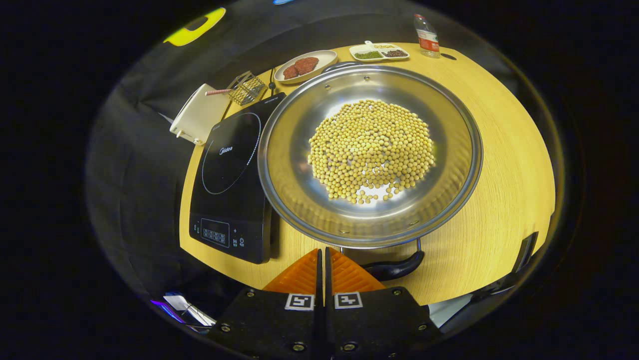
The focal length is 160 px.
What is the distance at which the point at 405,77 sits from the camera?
6.37 inches

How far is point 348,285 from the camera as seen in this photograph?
0.269ft

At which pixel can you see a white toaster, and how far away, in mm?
(199,115), 348 mm

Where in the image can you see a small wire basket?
(247, 87)

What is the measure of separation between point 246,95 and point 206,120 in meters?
0.158

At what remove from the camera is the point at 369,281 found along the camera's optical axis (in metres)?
0.084

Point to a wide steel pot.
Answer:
(299, 130)

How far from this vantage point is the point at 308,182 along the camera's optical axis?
214 millimetres

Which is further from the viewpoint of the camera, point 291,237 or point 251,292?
point 291,237

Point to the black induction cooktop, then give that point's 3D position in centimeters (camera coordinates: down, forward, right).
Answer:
(229, 180), at (-0.8, 26.1, -16.7)

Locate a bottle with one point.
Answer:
(426, 36)

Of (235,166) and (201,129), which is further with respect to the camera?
(201,129)

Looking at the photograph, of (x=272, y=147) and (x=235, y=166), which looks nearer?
(x=272, y=147)

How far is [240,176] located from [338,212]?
0.180m

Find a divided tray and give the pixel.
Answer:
[379,51]

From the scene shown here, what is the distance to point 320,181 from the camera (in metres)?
0.214

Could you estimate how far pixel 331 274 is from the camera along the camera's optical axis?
95 mm

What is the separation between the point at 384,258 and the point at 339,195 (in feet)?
0.365

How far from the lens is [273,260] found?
0.775 ft

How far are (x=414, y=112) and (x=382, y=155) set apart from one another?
96mm

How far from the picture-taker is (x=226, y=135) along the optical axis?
12.27 inches

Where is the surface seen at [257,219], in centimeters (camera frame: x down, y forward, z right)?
(5.9, 21.7, -9.2)

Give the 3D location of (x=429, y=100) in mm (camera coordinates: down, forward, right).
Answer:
(-135, 158, 154)
